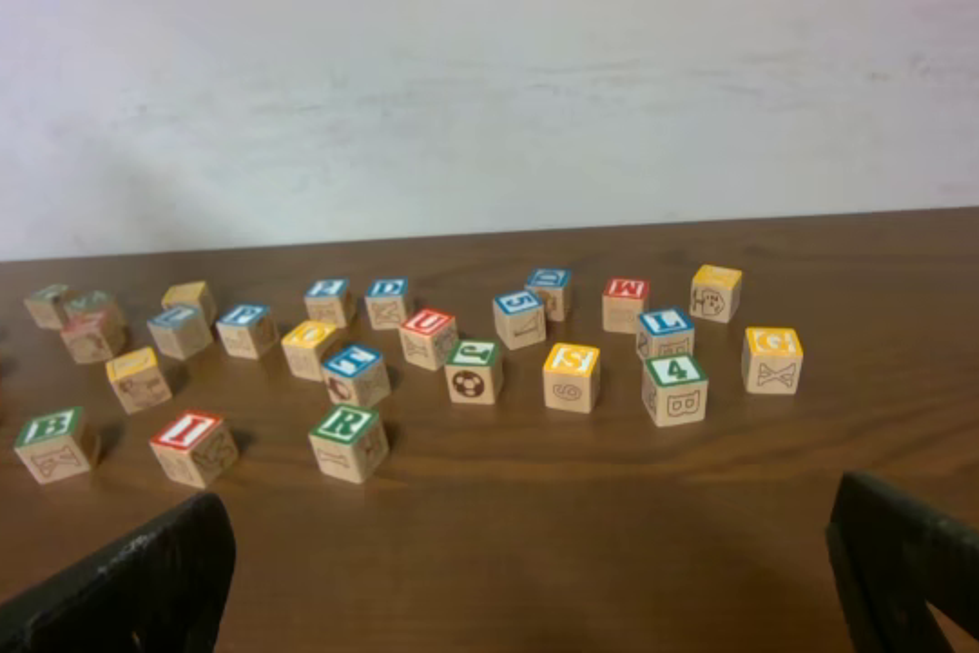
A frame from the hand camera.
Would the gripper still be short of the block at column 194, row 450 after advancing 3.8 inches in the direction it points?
Yes.
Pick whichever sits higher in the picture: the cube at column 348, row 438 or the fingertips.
The cube at column 348, row 438.
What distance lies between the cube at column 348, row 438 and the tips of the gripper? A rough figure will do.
10 inches.
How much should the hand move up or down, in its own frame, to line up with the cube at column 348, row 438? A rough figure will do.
5 inches down.
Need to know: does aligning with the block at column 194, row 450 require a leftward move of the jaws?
Yes.
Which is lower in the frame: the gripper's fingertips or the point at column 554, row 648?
The point at column 554, row 648.
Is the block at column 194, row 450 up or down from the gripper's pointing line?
Down.
